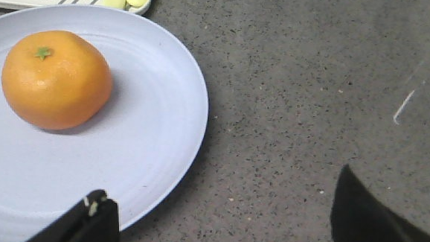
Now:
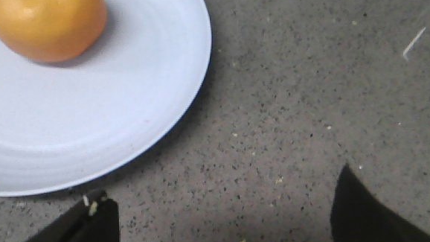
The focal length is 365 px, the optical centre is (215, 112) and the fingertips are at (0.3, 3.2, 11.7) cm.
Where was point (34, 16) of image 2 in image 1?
[46, 87]
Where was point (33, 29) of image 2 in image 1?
[44, 99]
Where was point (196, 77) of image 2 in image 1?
[194, 142]
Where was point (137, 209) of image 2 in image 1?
out of view
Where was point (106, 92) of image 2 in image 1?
[108, 158]
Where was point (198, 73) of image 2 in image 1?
[196, 139]
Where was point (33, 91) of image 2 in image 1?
[38, 157]
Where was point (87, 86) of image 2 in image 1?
[90, 153]
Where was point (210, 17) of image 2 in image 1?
[207, 86]
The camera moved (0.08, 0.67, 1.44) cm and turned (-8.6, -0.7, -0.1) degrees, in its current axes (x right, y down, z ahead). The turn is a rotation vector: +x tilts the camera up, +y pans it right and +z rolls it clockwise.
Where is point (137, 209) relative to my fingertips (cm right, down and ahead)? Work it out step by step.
Match in image 1: out of view, so can't triangulate
Depth by eye ~ 23.0 cm
Right of the camera = (x - centre x) * depth / focal length = (137 - 215) * 23.0 / 365 = -4.9 cm
Down from the camera = (y - centre y) * depth / focal length = (209 - 112) * 23.0 / 365 = 6.1 cm
Offset = (right, down, depth) - fingertips = (-4.9, 6.1, 23.0) - (0.3, 3.2, 11.7) = (-5.2, 2.9, 11.3) cm
If I closed now, would that point be between the fingertips? no
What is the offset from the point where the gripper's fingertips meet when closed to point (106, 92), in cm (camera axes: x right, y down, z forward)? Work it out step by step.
Match in image 1: (108, 158)
Lens distortion: small, but the shift is too small to rely on once the turn is undone
Depth by eye ~ 26.3 cm
Right of the camera = (x - centre x) * depth / focal length = (106 - 215) * 26.3 / 365 = -7.9 cm
Down from the camera = (y - centre y) * depth / focal length = (92 - 112) * 26.3 / 365 = -1.4 cm
Offset = (right, down, depth) - fingertips = (-7.9, -1.4, 26.3) - (0.3, 3.2, 11.7) = (-8.2, -4.6, 14.6) cm
If I closed now, would that point be between the fingertips? no
